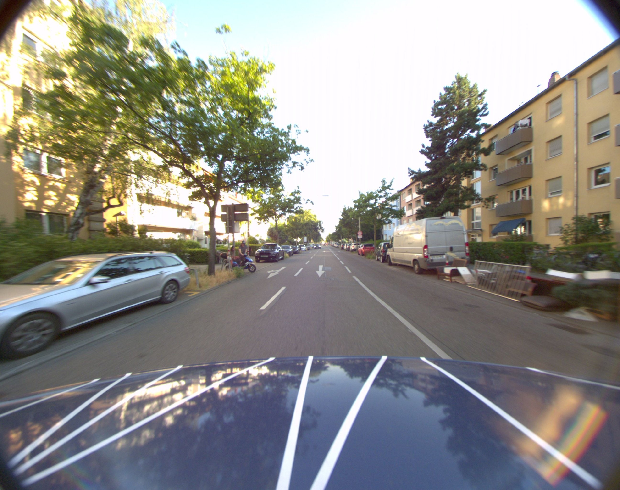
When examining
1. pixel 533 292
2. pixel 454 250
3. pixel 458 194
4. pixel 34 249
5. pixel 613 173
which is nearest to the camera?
pixel 533 292

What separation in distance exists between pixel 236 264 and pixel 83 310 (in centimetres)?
834

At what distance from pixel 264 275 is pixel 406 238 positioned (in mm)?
7973

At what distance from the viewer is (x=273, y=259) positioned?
18747mm

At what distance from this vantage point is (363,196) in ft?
65.6

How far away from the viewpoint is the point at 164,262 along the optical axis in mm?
6294

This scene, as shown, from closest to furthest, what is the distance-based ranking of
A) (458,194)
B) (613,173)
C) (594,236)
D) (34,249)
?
(34,249), (613,173), (594,236), (458,194)

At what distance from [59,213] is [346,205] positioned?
3061 cm

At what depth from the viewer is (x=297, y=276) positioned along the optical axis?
11.1m

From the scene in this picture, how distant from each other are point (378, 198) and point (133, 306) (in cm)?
1906

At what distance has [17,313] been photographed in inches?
130

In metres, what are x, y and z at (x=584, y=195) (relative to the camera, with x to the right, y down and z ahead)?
(16.88, -3.22, 13.48)

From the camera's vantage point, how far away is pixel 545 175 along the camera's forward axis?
15.8 metres

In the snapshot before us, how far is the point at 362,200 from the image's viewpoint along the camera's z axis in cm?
2230

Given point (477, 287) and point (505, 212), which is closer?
point (477, 287)

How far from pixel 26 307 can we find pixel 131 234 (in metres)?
11.3

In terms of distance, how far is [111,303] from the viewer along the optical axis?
4.56 m

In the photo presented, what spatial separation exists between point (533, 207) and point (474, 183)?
27.0ft

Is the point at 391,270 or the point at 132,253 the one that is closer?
the point at 132,253

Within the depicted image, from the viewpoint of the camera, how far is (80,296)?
406 centimetres

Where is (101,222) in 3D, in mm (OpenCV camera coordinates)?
(-12832, -1528, 13305)

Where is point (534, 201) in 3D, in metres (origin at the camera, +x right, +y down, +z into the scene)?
(17.13, -3.56, 16.74)
